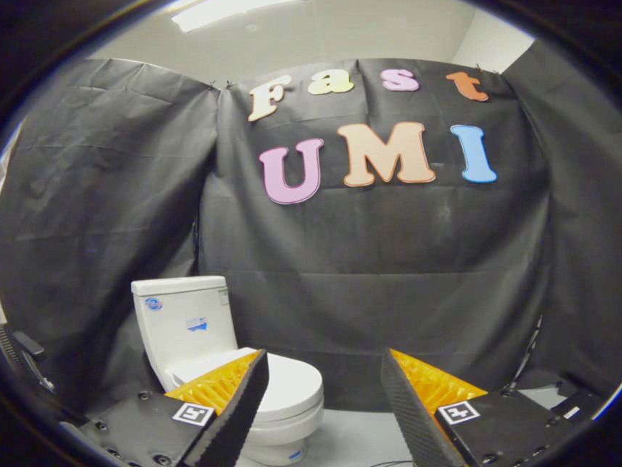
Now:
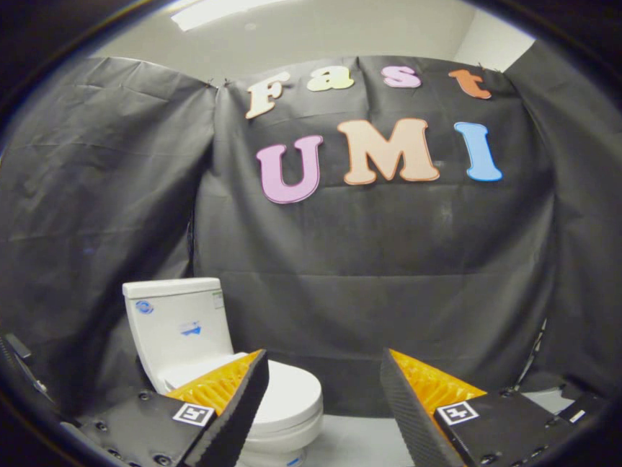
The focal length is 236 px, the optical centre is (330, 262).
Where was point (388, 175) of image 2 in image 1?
[386, 177]
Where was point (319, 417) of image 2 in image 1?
[320, 410]
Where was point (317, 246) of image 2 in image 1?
[318, 245]
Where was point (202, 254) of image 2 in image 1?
[208, 253]
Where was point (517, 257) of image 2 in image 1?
[511, 256]
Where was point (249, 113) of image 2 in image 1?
[251, 116]
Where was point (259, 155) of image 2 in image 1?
[261, 157]
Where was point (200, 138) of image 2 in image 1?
[204, 140]
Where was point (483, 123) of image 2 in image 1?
[480, 125]
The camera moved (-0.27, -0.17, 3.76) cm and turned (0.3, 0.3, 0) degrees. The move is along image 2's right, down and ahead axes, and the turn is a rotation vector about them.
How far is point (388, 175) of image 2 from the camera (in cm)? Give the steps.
Same point in image 1: (386, 177)
Lens distortion: too large to triangulate
Depth ≈ 74.4 cm
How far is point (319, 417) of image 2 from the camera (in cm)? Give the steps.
Same point in image 1: (320, 410)
Lens distortion: too large to triangulate
Depth ≈ 43.3 cm
